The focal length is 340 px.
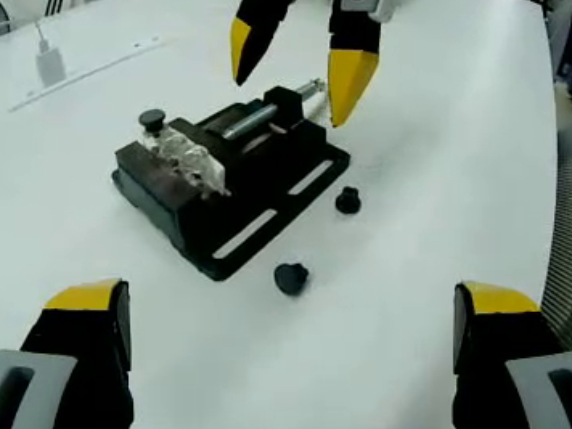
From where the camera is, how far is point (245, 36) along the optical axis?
0.206 metres

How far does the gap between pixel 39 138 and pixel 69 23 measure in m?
0.560

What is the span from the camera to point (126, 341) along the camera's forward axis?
0.097 meters

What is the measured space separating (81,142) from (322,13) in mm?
533

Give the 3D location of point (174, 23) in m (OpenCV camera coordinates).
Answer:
(-0.217, -0.355, 0.547)

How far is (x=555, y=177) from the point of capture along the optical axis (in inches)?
10.35

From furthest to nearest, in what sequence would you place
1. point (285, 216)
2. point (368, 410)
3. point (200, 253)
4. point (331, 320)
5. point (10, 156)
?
1. point (10, 156)
2. point (285, 216)
3. point (200, 253)
4. point (331, 320)
5. point (368, 410)

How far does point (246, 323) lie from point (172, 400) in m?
0.061

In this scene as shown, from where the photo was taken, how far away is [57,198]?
238 mm

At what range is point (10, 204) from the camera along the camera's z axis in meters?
0.228

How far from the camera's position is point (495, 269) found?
203mm

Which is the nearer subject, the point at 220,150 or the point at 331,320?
the point at 331,320

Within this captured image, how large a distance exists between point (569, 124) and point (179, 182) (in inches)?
17.41

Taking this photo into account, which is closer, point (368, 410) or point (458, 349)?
point (458, 349)

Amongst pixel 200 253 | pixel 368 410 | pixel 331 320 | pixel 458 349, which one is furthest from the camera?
pixel 200 253

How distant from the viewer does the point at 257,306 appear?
19.1 cm

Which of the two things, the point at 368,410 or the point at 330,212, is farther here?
the point at 330,212

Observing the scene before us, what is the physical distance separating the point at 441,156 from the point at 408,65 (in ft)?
0.698

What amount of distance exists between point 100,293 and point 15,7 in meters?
1.103

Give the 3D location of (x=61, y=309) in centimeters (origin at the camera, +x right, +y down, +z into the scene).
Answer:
(-6.7, 3.3, 8.5)

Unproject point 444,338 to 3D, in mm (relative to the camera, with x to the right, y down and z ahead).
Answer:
(89, 76, 173)

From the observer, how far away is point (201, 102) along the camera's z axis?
13.39 inches

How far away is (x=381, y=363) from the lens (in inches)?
6.56
